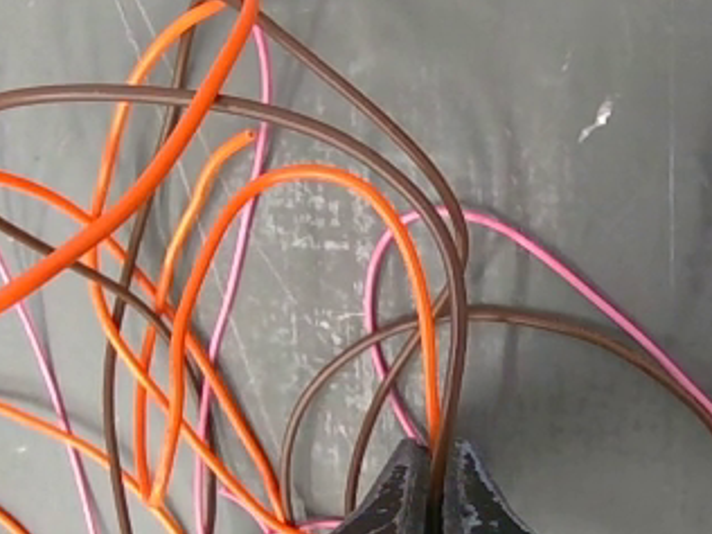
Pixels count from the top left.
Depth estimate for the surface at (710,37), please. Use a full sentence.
Looking through the camera, the surface at (710,37) is about 11.4 cm away.
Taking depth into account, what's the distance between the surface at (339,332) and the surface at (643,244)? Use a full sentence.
The Euclidean distance from the surface at (339,332) to the surface at (643,244) measures 5.4 cm.
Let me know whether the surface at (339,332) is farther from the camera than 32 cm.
no
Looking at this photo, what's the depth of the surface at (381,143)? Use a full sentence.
From where the picture was taken, the surface at (381,143) is about 14.0 cm away.
